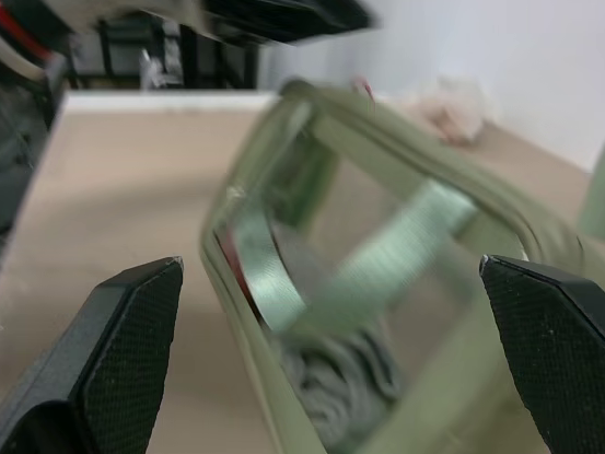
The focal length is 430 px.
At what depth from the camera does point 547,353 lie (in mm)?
78

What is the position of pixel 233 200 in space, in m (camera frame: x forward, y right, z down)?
(0.320, -0.051, -0.019)

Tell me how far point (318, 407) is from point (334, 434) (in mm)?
17

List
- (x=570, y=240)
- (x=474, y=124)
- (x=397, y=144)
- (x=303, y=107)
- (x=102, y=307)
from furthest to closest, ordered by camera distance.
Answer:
(x=474, y=124), (x=303, y=107), (x=397, y=144), (x=570, y=240), (x=102, y=307)

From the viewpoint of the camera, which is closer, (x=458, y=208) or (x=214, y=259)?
(x=458, y=208)

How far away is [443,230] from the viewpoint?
186 millimetres

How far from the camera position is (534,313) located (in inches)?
3.24

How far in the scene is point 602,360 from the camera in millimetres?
65

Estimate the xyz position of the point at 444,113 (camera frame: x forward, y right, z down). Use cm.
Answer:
(71.7, 23.6, -18.8)

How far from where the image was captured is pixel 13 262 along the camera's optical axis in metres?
0.347

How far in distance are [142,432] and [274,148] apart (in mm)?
243

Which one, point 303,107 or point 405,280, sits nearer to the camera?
point 405,280

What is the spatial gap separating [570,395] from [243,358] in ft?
0.757

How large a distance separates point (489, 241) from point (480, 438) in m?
0.074

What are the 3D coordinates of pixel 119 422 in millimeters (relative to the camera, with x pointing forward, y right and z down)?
(67, -29, 31)

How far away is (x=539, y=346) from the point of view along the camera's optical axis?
0.080 m

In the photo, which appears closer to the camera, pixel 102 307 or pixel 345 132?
pixel 102 307

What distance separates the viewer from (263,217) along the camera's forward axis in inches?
12.17

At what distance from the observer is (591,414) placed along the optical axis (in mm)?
67

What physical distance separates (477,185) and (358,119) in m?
0.086

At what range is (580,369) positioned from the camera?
69mm

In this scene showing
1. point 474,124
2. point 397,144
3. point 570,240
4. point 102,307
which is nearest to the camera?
point 102,307

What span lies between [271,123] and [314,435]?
199 mm
